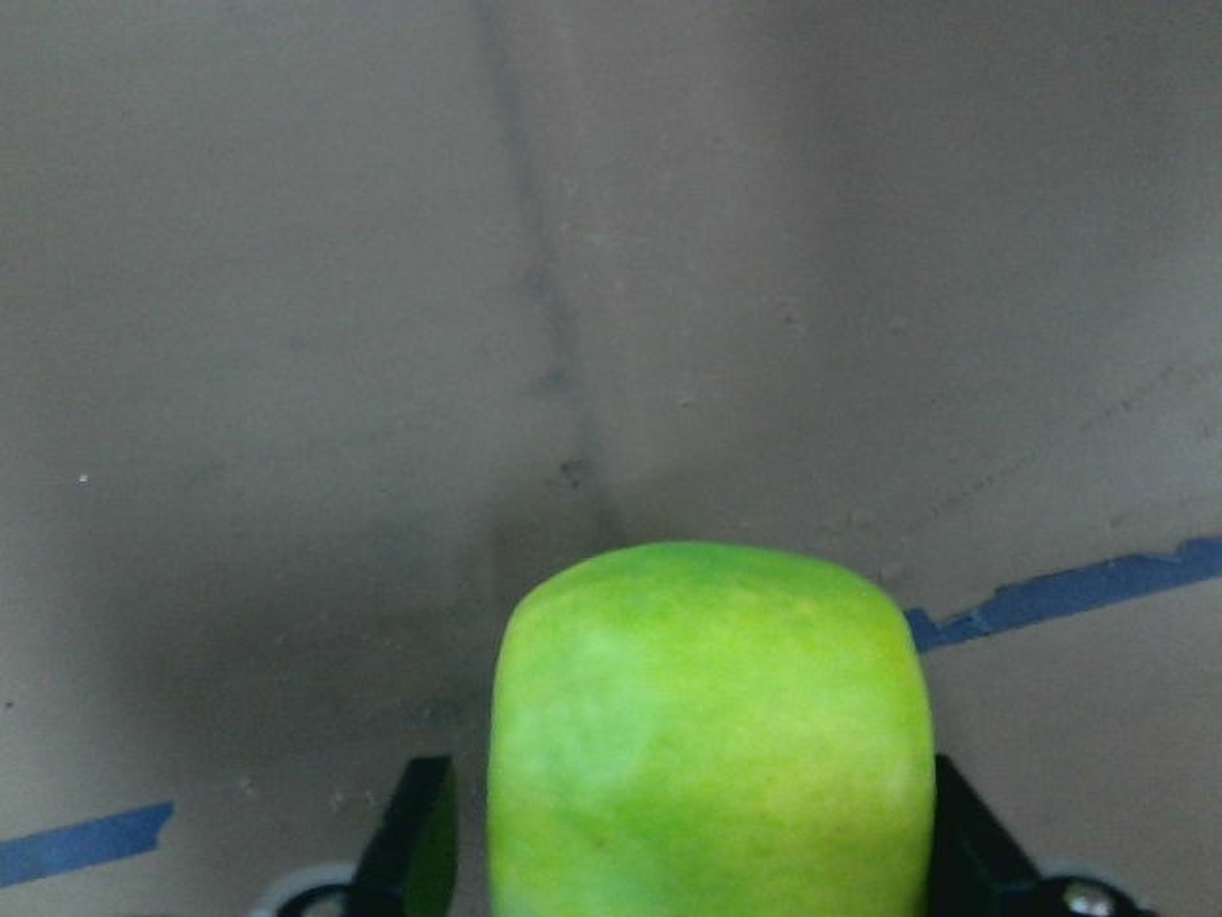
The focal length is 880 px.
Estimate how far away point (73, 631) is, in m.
0.18
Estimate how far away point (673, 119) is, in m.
0.17
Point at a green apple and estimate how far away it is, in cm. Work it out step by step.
Position in the image: (715, 726)
Endpoints: (493, 729), (930, 729)
Apparent size = 930 − 493 = 437 px
Actual size ≈ 6.8 cm
Distance = focal length × actual size / apparent size = 880 × 6.8 / 437 = 13.7 cm
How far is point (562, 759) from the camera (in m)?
0.13
